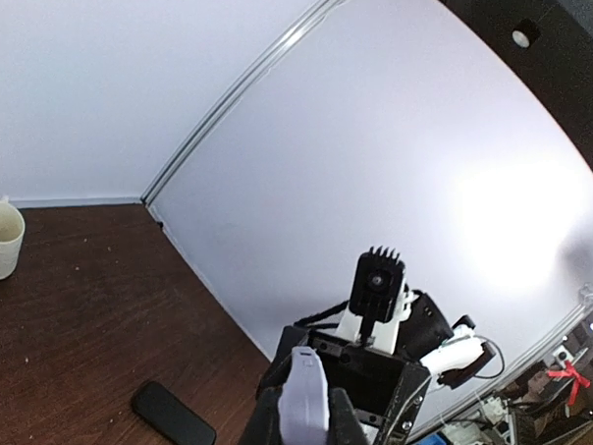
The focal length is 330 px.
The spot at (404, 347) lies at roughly 29.8 cm from the camera.
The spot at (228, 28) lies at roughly 62.7 cm from the camera.
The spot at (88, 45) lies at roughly 41.2 cm from the camera.
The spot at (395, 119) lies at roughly 73.2 cm from the camera.
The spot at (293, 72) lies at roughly 79.3 cm from the camera.
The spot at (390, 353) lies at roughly 24.7 cm from the camera.
